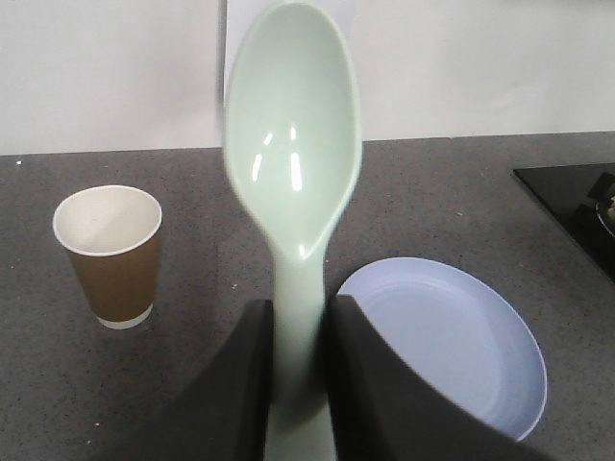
The image puts pixel <498, 365> at a depth of 51 cm.
Measured from the camera, the farther of pixel <579, 235> and pixel <458, 337> is pixel <579, 235>.
The camera is separated from pixel <546, 369> by 52 cm.
As for pixel <581, 193> and pixel <50, 396>, the farther away is pixel <581, 193>.
The distance between the lens and pixel <603, 326> is 58 cm.
